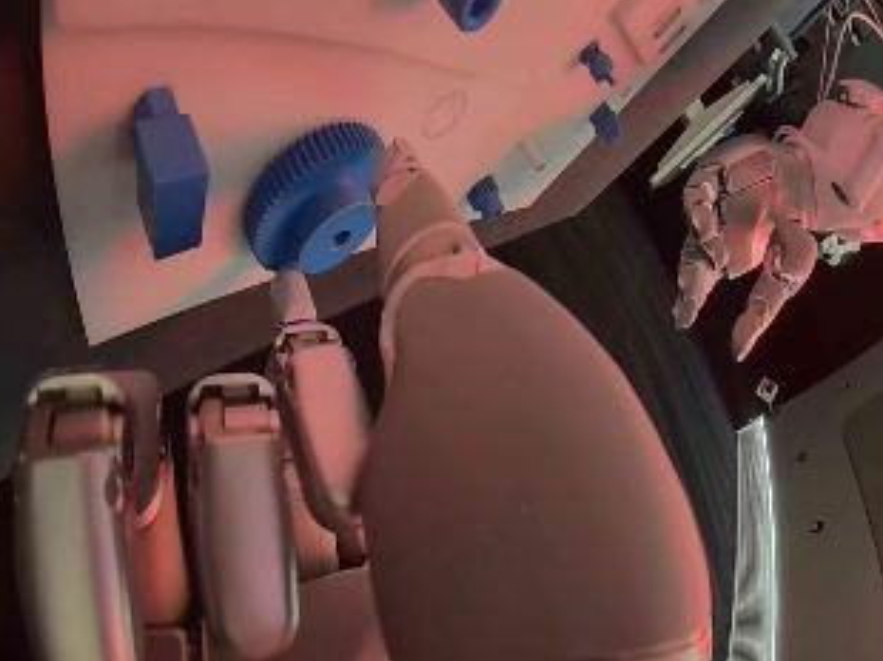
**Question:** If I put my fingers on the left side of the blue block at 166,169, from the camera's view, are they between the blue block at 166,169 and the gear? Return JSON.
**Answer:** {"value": "no"}

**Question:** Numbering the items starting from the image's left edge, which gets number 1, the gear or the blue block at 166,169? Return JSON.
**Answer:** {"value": "the blue block"}

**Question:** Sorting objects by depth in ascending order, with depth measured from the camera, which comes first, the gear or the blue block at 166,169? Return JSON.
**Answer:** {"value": "the blue block"}

